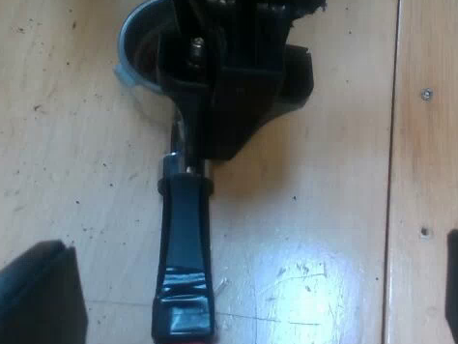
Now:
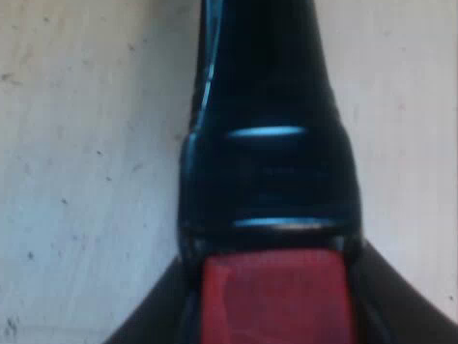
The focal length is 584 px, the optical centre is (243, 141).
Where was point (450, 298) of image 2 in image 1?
[377, 278]
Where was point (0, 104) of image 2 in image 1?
[32, 129]
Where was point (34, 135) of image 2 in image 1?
[56, 152]
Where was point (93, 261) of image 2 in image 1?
[98, 247]
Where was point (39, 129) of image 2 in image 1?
[60, 147]
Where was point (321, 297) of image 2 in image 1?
moved
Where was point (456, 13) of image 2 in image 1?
[392, 52]
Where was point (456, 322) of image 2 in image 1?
[379, 296]
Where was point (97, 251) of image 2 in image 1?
[101, 240]
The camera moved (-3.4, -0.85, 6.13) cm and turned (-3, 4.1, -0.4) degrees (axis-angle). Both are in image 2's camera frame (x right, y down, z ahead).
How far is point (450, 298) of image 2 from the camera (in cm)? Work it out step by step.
Match in image 1: (377, 278)
Lens distortion: small
Without the rotation = (377, 278) rotated by (3, -4.1, 0.4) degrees = (332, 245)
Parallax in x = 332 - 450 = -118 px
Pixels from centre = 332 - 243 = 89 px
Depth = (focal length · move right - pixels from centre · move ahead) / parallax = (584 · (-3.4) - 89 · 6.13) / (-118) = (-1985.6 - 545.57) / (-118) = -2531.17 / (-118) = 21.5 cm
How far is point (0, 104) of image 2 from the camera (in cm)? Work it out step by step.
Match in image 1: (32, 129)
Lens distortion: small
Without the rotation = (32, 129) rotated by (3, -4.1, 0.4) degrees = (-17, 96)
Parallax in x = -17 - 0 = -17 px
Pixels from centre = -17 - 243 = -260 px
Depth = (focal length · move right - pixels from centre · move ahead) / parallax = (584 · (-3.4) - (-260) · 6.13) / (-17) = (-1985.6 - (-1593.8)) / (-17) = -391.8 / (-17) = 23.0 cm
